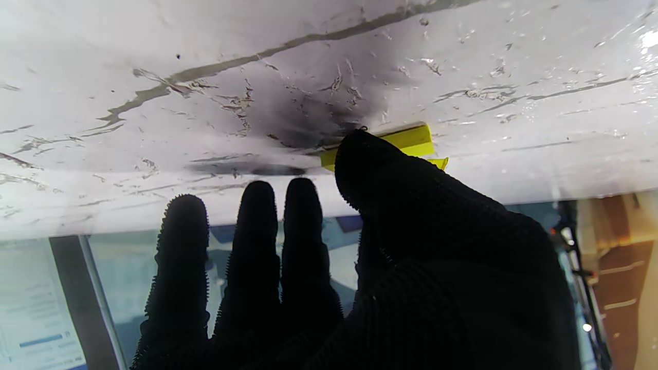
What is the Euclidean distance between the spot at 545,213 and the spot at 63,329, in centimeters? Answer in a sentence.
As the crow flies, the spot at 545,213 to the spot at 63,329 is 127.8 centimeters.

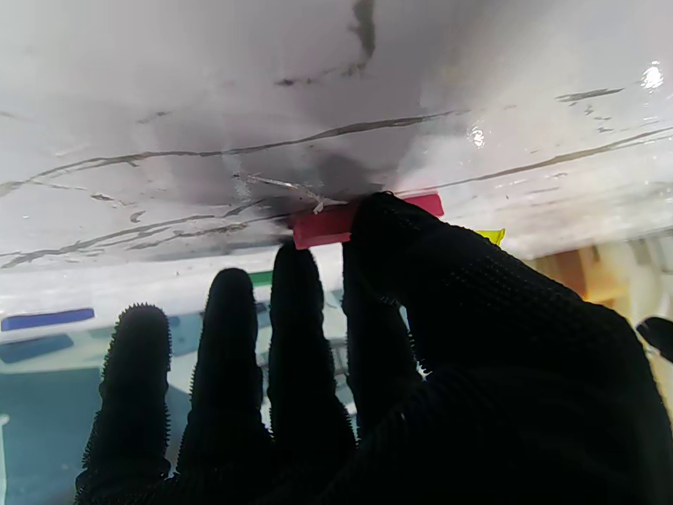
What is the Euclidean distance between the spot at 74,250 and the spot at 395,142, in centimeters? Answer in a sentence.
As the crow flies, the spot at 74,250 to the spot at 395,142 is 8.6 centimeters.

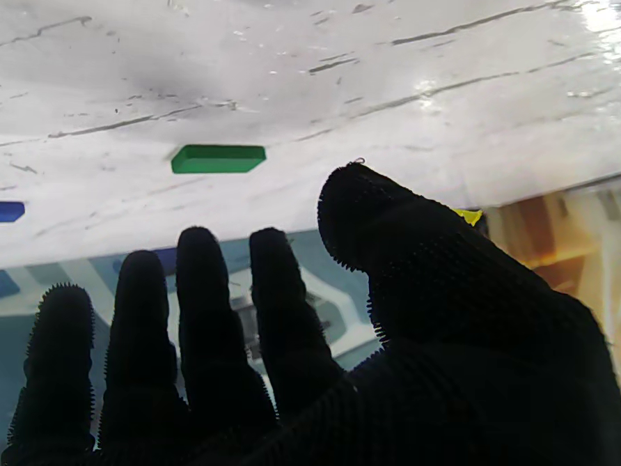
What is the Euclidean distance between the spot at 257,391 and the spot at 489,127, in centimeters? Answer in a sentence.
As the crow flies, the spot at 257,391 to the spot at 489,127 is 20.9 centimeters.

